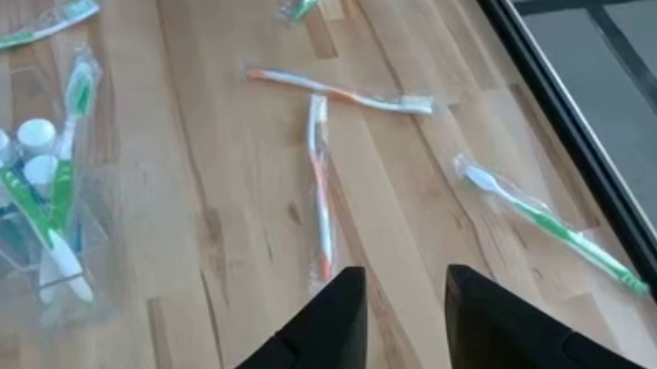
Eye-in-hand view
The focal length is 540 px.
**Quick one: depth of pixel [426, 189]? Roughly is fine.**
48 centimetres.

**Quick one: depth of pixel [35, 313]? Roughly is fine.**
41 centimetres.

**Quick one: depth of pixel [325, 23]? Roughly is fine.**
58 centimetres.

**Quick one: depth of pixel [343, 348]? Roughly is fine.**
7 centimetres.

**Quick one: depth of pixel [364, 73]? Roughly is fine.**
55 centimetres.

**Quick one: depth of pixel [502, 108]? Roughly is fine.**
54 centimetres.

